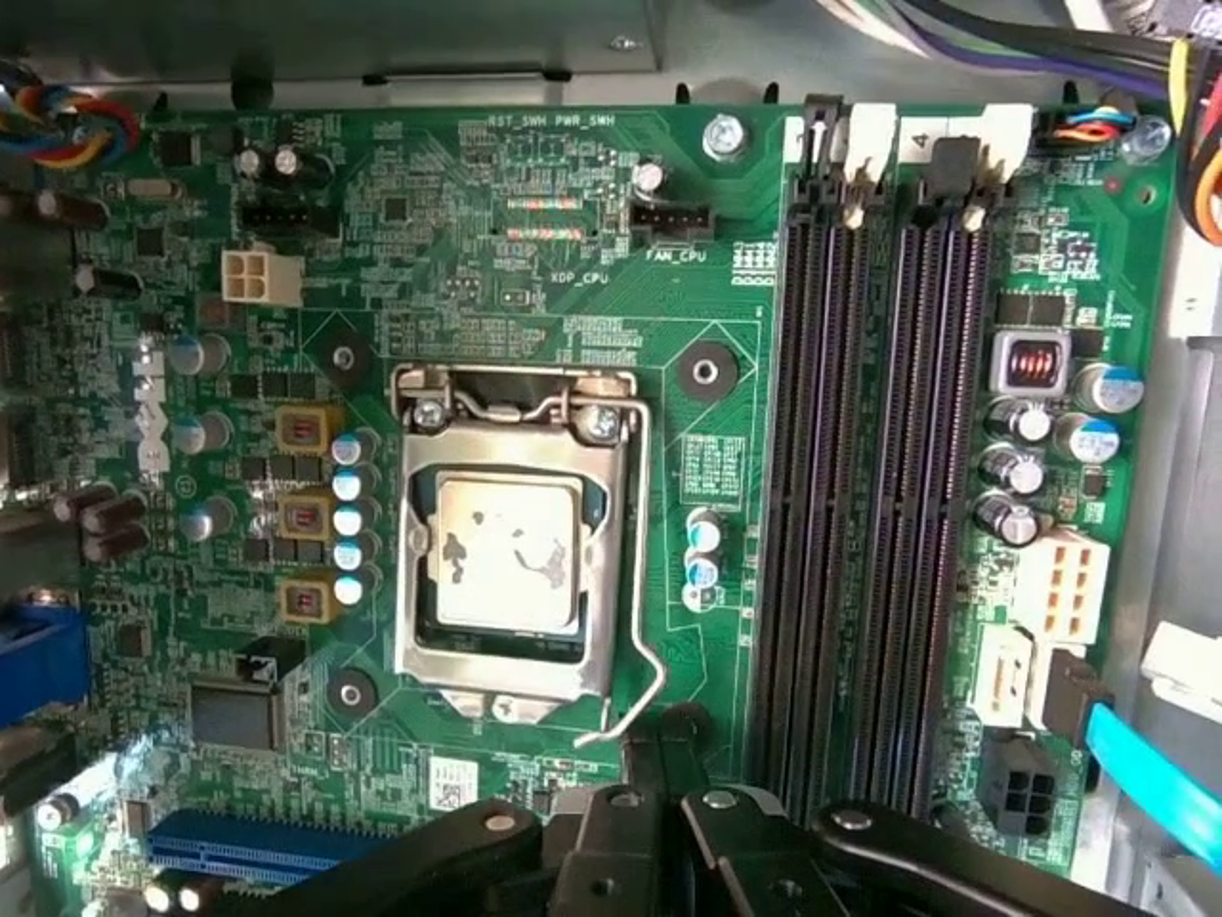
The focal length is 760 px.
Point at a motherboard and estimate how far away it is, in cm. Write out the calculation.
Location: (468, 438)
Edge pixels: (55, 512), (1128, 500)
Apparent span = √((1128 - 55)² + (512 - 500)²) = 1073 px
Actual span ≈ 21.1 cm
Depth = focal length × actual span / apparent span = 760 × 21.1 / 1073 = 14.9 cm
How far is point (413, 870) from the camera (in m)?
0.085
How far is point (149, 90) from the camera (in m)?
0.160
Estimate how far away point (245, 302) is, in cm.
15.5
